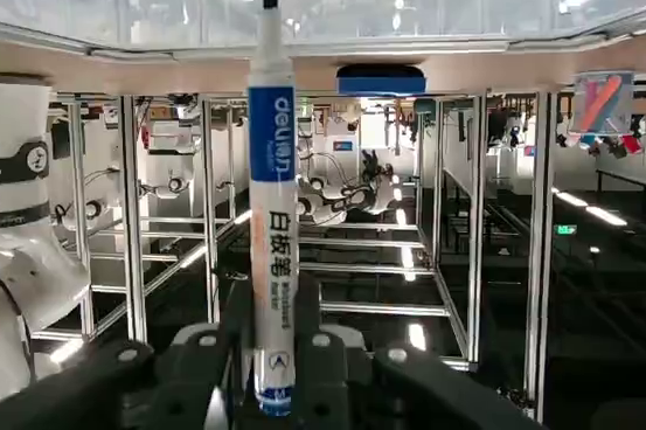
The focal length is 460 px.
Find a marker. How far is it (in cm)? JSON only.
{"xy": [270, 78], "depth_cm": 12.6}
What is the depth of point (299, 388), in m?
0.084
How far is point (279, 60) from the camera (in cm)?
12.7
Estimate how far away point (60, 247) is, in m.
0.731
